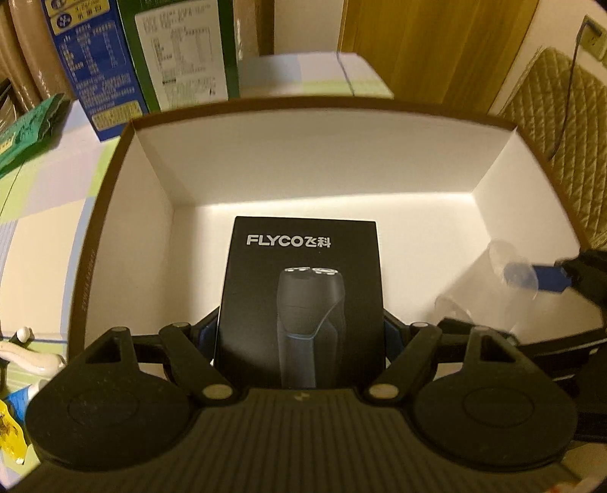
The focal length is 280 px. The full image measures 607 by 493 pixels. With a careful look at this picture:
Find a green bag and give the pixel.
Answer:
[27,133]

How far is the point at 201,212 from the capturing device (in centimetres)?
26.1

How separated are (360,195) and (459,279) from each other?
5.08 inches

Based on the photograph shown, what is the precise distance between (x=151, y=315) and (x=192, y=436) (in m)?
0.168

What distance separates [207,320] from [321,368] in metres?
0.056

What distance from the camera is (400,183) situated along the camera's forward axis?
0.267 metres

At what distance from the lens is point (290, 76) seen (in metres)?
0.393

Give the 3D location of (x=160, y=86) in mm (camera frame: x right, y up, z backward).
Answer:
(-172, 192, -278)

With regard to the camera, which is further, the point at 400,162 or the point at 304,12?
the point at 304,12

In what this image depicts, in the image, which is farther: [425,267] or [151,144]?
[425,267]

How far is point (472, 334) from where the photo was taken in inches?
3.13

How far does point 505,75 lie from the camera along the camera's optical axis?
0.513 m

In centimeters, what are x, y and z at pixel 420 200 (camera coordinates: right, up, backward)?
(12.7, 4.6, -28.1)

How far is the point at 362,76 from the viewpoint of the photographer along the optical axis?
1.336 feet

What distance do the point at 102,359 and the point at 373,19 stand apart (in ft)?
1.902

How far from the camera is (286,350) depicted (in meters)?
0.117

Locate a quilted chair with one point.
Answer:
(569, 133)

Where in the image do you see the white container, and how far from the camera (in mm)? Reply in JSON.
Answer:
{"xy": [342, 159], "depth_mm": 231}

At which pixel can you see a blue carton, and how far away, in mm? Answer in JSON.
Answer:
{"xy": [95, 65], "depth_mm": 214}

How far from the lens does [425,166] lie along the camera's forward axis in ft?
0.808

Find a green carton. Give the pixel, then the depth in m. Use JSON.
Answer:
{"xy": [182, 49], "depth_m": 0.244}
